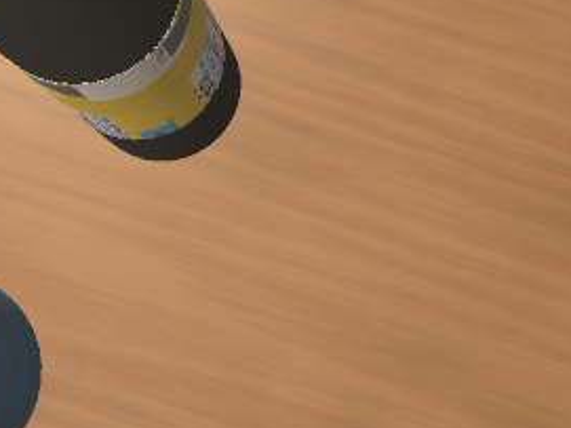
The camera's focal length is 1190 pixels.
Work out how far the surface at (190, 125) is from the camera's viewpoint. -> The z-distance from the camera to the surface at (190, 125) is 43.0 cm.
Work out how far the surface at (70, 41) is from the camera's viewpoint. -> The z-distance from the camera to the surface at (70, 41) is 32.3 cm.
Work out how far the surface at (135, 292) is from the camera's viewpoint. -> The z-distance from the camera to the surface at (135, 292) is 46.0 cm.
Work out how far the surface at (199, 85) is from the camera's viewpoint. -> The z-distance from the camera to the surface at (199, 85) is 40.6 cm.
